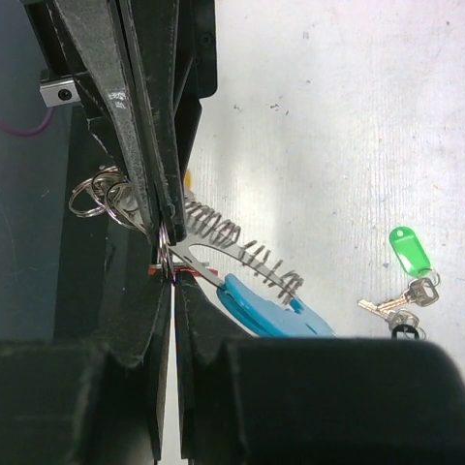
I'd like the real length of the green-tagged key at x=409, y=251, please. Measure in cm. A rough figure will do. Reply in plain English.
From one end to the other, the green-tagged key at x=409, y=251 is roughly 5 centimetres.
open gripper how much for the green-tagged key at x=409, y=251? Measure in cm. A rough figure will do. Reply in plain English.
Width-wise, the green-tagged key at x=409, y=251 comes in at 2 centimetres.
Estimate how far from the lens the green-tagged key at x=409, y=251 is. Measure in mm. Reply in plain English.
The camera sees the green-tagged key at x=409, y=251 at a depth of 355 millimetres.
